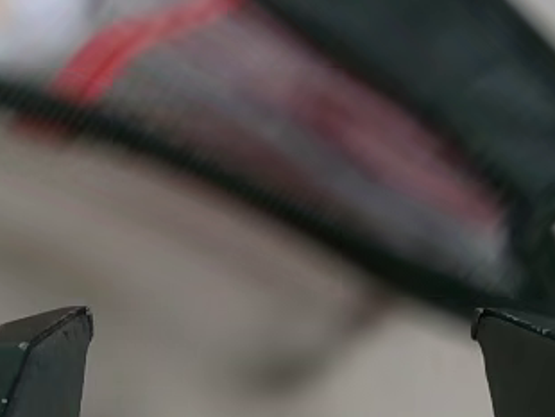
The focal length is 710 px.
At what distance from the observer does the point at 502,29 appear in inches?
11.47

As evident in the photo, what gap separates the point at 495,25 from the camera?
0.951ft

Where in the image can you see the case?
(371, 144)

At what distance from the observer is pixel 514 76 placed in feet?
0.879

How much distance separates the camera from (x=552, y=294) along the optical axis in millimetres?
175

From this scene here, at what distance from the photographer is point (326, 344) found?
149 mm

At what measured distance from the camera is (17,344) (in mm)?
75

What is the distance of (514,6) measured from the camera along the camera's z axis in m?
0.311

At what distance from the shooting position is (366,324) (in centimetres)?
15.4
